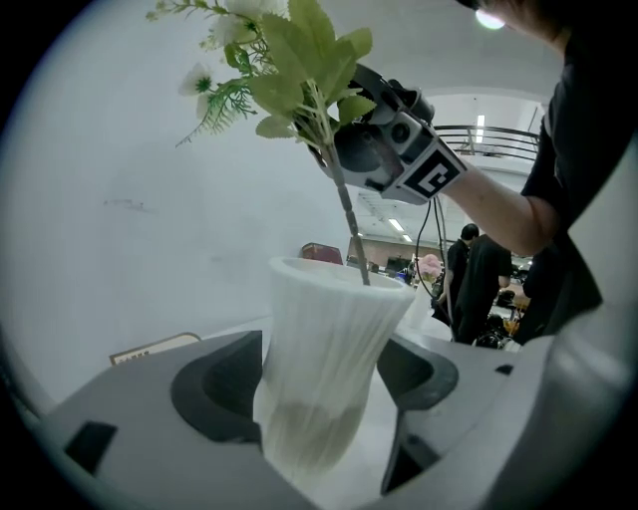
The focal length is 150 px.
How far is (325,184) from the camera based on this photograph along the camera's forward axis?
570 mm

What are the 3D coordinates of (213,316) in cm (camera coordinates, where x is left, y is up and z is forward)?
(27.7, -15.4, 32.5)

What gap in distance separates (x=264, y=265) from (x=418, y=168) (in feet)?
1.391

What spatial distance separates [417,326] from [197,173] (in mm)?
892

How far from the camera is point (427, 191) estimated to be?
0.418ft

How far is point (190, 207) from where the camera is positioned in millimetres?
258

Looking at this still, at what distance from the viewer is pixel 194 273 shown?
285mm

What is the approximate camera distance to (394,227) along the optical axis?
13.560 ft

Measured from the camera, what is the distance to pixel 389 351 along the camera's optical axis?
64 millimetres

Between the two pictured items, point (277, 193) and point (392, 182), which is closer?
point (392, 182)

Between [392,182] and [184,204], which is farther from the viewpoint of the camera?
[184,204]

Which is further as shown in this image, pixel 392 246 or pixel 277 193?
pixel 392 246

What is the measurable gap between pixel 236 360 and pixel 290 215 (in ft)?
1.520

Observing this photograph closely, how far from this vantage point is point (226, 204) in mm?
318

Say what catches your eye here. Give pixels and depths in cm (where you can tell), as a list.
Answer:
- stem (351, 234)
- vase (329, 330): 5.2 cm

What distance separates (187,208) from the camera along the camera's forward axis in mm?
253

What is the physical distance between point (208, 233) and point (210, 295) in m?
0.152

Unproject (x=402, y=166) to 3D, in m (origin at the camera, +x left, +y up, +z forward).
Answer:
(-0.071, 0.079, 0.112)
